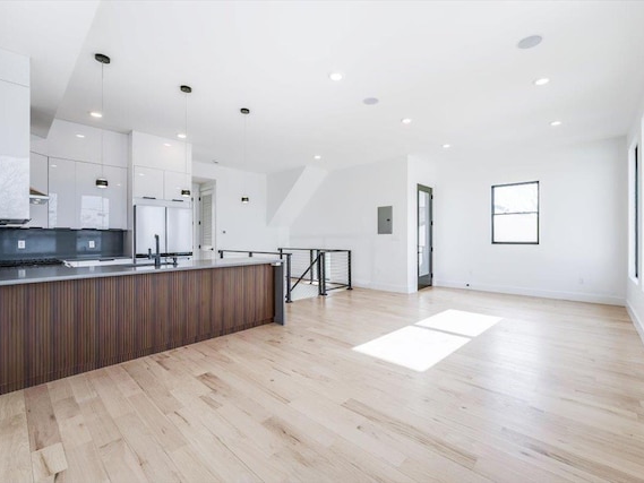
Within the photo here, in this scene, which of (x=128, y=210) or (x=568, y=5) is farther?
(x=128, y=210)

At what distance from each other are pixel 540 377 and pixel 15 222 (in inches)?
202

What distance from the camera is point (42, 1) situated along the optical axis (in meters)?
2.20

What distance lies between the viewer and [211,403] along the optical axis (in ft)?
7.45

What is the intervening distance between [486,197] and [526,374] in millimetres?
4741

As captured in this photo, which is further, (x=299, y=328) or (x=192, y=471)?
(x=299, y=328)

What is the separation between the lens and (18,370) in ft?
8.32

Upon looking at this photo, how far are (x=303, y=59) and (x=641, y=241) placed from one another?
4268 mm

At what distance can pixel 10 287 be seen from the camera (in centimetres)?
250

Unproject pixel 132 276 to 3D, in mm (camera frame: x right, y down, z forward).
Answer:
(-1809, 337, 3110)

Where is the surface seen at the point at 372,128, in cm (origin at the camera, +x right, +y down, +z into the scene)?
(82, -178, 488)

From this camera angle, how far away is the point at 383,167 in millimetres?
6832

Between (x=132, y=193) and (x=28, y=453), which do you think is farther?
(x=132, y=193)

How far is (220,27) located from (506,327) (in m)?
4.52

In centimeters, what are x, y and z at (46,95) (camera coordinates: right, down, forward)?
(-302, -161, 361)

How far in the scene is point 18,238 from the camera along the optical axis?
4462 millimetres

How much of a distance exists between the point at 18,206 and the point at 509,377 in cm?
458

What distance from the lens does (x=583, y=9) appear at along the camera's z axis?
224 centimetres

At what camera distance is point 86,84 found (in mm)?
3615

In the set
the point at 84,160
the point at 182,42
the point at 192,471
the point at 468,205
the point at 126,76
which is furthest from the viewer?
the point at 468,205

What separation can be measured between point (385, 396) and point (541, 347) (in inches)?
81.6

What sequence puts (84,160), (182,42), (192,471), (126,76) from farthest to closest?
(84,160) → (126,76) → (182,42) → (192,471)

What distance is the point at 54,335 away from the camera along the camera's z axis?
269cm
